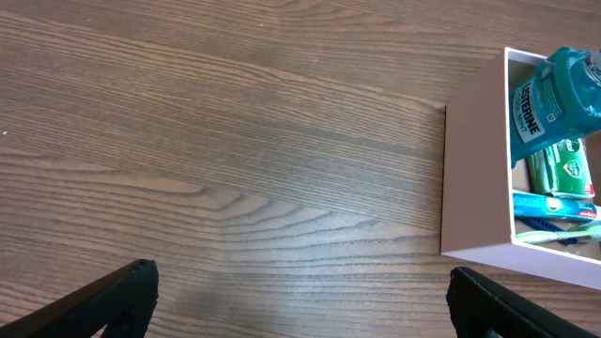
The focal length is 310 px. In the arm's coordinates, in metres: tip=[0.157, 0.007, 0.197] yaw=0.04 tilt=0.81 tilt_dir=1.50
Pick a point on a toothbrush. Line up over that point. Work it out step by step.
Toothbrush: at (547, 235)
Spot straight below the gripper: (274, 279)
Offset right in the picture ≈ 0.293 m
Offset up in the picture ≈ 0.046 m
Picture right, in the arm's axes = (cos(yaw), sin(yaw)) = (cos(0.04), sin(0.04)) = (0.999, 0.040)
Picture up, in the arm's axes = (-sin(yaw), cos(yaw)) = (-0.040, 0.999)
Move = offset right * picture right + offset up * picture up = 0.293 * (0.999, 0.040) + 0.046 * (-0.040, 0.999) = (0.291, 0.058) m
Goal = tip + move = (0.157, 0.007) + (0.291, 0.058) = (0.448, 0.065) m
Distance to move = sqrt(0.291^2 + 0.058^2) = 0.297 m
Lined up before moving (within 0.02 m)? 0.297 >= 0.02, so no
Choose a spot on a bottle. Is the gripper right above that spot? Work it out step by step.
Bottle: at (556, 99)
Spot straight below the gripper: (274, 279)
Offset right in the picture ≈ 0.219 m
Offset up in the picture ≈ 0.137 m
Picture right, in the arm's axes = (cos(yaw), sin(yaw)) = (cos(0.04), sin(0.04)) = (0.999, 0.040)
Picture up, in the arm's axes = (-sin(yaw), cos(yaw)) = (-0.040, 0.999)
Move = offset right * picture right + offset up * picture up = 0.219 * (0.999, 0.040) + 0.137 * (-0.040, 0.999) = (0.213, 0.146) m
Goal = tip + move = (0.157, 0.007) + (0.213, 0.146) = (0.370, 0.153) m
Distance to move = sqrt(0.213^2 + 0.146^2) = 0.258 m
Lined up (within 0.02 m)? 0.258 >= 0.02, so no
